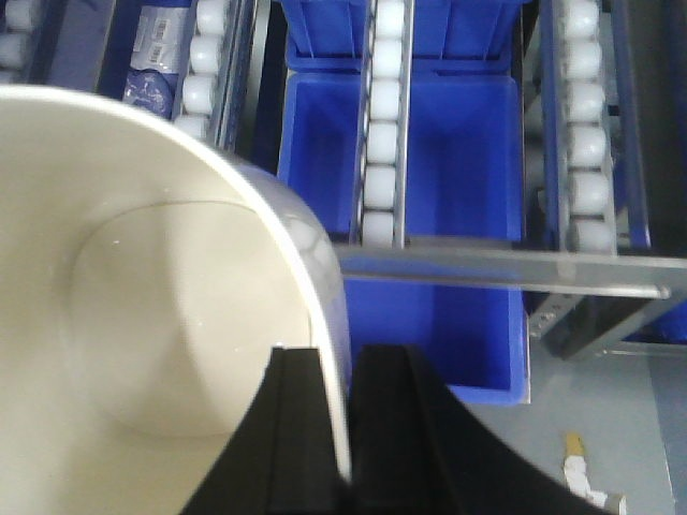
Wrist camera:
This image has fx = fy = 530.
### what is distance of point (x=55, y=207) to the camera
About 16.0 cm

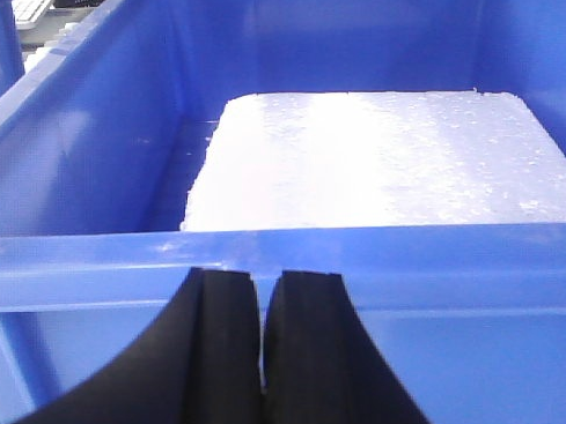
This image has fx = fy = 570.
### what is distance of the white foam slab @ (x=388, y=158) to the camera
About 38.7 cm

